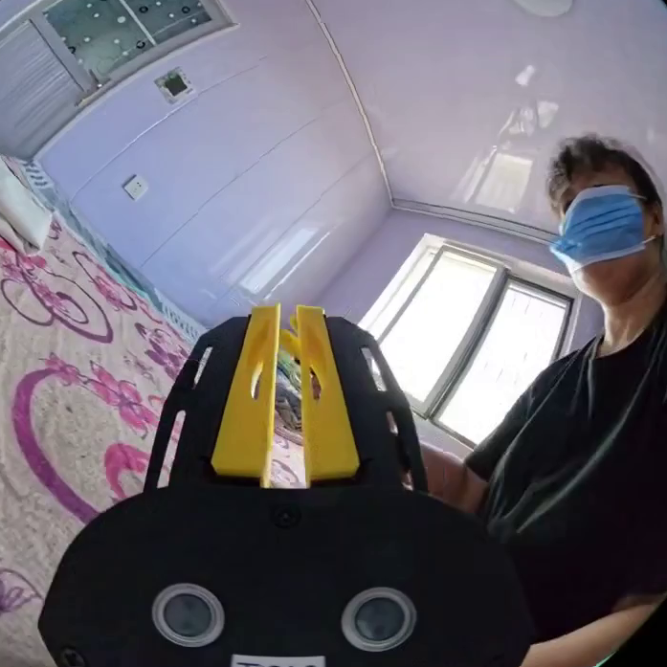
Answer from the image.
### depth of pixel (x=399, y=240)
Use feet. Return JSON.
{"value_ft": 8.1}

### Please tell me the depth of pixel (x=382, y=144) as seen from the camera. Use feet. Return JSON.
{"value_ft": 6.8}

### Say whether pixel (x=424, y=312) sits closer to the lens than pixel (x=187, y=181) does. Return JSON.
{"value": false}

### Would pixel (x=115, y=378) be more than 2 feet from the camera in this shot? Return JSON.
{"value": false}

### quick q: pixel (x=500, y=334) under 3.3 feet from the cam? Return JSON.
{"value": false}

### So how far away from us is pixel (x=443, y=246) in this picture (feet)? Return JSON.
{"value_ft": 7.6}

